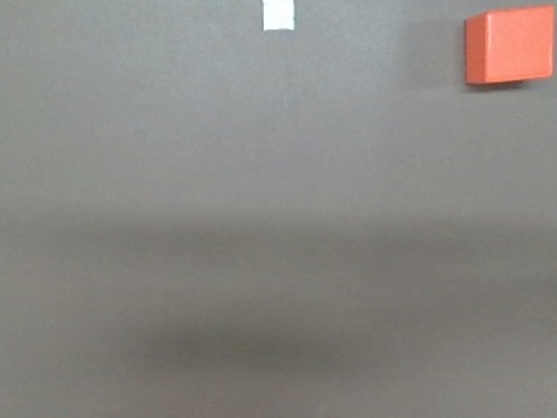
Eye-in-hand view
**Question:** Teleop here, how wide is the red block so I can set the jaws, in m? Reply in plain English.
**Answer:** I'd estimate 0.061m.

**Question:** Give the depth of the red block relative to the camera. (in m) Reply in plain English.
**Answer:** Estimated at 0.457m.

